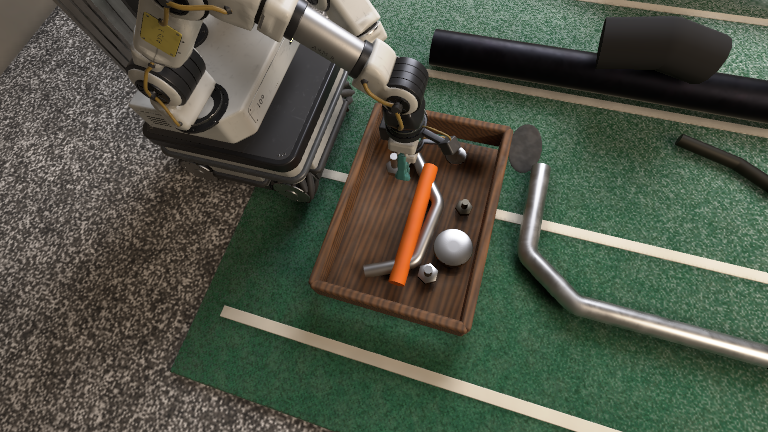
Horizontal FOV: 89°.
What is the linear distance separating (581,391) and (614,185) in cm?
55.9

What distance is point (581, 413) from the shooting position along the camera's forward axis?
2.947 ft

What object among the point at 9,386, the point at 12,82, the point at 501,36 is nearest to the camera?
the point at 9,386

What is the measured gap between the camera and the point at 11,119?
1.39 m

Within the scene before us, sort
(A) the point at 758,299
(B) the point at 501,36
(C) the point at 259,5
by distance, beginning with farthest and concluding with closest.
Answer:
(B) the point at 501,36, (A) the point at 758,299, (C) the point at 259,5

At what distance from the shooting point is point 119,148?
1.30 m

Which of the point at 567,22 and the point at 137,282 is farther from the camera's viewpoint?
the point at 567,22

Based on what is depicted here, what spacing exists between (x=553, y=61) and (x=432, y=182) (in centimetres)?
51.1

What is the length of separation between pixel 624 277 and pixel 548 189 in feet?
0.97

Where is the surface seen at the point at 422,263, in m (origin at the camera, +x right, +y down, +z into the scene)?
(0.103, 0.127, 1.051)

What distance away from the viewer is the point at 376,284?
1.04m

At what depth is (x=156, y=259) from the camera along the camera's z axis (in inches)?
44.92

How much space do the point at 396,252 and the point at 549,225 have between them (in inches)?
16.56

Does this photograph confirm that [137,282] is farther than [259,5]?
Yes

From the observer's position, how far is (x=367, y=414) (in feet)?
3.06

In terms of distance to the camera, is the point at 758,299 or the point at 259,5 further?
the point at 758,299

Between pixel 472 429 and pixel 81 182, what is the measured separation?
136.3 centimetres

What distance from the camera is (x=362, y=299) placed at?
0.92 meters

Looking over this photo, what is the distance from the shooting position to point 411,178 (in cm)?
115.1

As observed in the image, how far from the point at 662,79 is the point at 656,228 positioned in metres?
0.42

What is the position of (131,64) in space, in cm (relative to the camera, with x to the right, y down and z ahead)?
(-42.6, -25.5, 66.6)

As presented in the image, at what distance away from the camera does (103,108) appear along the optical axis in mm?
1375

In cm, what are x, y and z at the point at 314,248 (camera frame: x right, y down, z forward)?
(-19.4, 9.1, 110.1)
